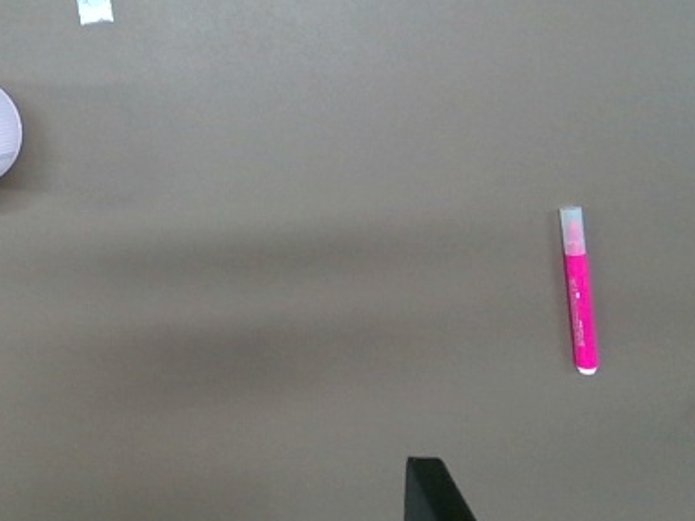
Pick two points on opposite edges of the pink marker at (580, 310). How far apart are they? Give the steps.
True size: about 13.2 cm
Opposite edges: (571, 206), (587, 374)
Size in the image = sqrt((587 - 571)^2 + (374 - 206)^2) = 169 px
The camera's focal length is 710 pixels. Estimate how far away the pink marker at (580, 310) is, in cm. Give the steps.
Distance = focal length * true size / size in the image = 710 * 13.2 / 169 = 55.5 cm
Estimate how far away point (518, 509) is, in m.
0.574
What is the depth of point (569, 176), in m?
0.533
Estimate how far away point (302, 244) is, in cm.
54.2
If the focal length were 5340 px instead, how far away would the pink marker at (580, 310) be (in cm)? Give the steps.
Distance = focal length * true size / size in the image = 5340 * 13.2 / 169 = 417.1 cm
